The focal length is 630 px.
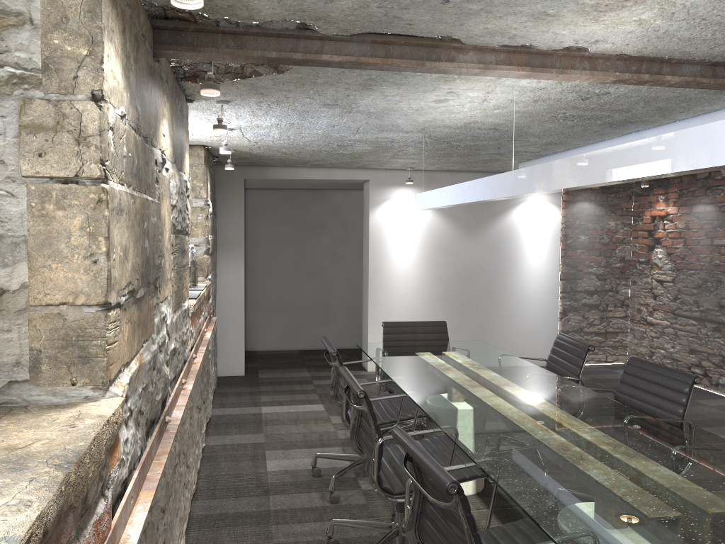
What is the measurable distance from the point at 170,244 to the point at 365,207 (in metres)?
4.37

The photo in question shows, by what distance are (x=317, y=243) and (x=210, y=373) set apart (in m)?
3.23

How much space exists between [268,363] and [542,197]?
11.7 ft

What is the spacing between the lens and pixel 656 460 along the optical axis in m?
2.09

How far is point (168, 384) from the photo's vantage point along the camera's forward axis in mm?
2322

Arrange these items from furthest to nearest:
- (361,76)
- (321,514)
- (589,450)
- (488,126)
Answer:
(488,126) → (321,514) → (361,76) → (589,450)

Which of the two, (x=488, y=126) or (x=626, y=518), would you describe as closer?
(x=626, y=518)

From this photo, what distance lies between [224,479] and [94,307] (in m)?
2.60

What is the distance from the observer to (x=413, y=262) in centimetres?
672

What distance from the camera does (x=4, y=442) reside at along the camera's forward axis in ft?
3.69

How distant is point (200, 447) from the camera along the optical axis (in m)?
3.91

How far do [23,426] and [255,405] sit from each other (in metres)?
4.21

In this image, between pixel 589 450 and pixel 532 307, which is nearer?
pixel 589 450

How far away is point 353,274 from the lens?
315 inches

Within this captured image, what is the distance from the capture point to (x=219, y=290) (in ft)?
20.9

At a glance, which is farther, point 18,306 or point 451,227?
point 451,227

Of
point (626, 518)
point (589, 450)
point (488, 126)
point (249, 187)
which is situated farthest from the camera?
point (249, 187)

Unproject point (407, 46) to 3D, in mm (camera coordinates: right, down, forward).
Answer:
(164, -823, 2290)

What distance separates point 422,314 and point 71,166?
18.4 ft

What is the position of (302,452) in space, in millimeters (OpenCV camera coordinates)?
(-398, 1204, 4179)

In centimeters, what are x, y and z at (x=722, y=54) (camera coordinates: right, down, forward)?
(137, -83, 239)

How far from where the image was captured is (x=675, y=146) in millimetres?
1718

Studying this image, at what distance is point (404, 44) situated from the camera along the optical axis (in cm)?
228
